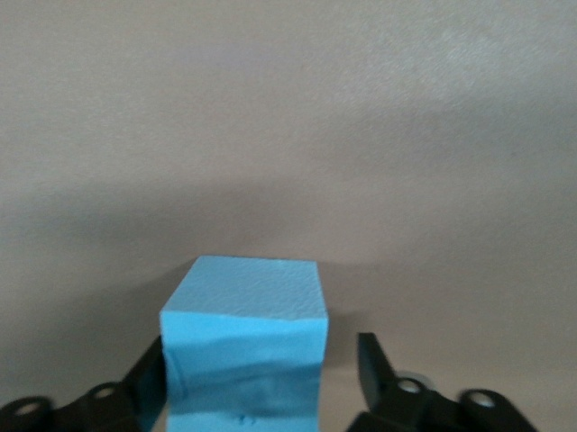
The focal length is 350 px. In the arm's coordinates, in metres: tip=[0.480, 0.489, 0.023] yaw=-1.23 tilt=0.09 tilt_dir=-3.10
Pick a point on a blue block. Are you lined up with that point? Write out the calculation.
Blue block: at (244, 346)
Going straight down, the gripper lands at: (267, 344)
Gap right in the picture ≈ -0.004 m
Gap up in the picture ≈ 0.022 m
Picture right, in the arm's axes = (cos(yaw), sin(yaw)) = (cos(-1.23), sin(-1.23)) = (0.334, -0.942)
Picture up, in the arm's axes = (-sin(yaw), cos(yaw)) = (0.942, 0.334)
Move = gap right * picture right + gap up * picture up = -0.004 * (0.334, -0.942) + 0.022 * (0.942, 0.334) = (0.019, 0.011) m
Goal = tip + move = (0.480, 0.489) + (0.019, 0.011) = (0.499, 0.500) m
Distance to move = sqrt(0.019^2 + 0.011^2) = 0.022 m
Lined up (within 0.02 m)? 0.022 >= 0.02, so no
